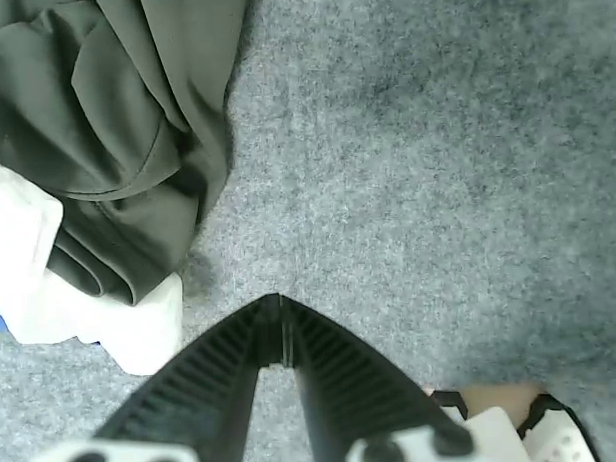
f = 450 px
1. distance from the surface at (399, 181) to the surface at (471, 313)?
7.6 cm
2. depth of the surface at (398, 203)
21.5 cm
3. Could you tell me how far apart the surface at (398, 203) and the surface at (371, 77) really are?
5.9 cm
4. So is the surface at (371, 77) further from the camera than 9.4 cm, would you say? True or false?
true
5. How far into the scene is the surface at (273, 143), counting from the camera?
21.0 cm
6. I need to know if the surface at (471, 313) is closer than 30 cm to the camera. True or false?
true
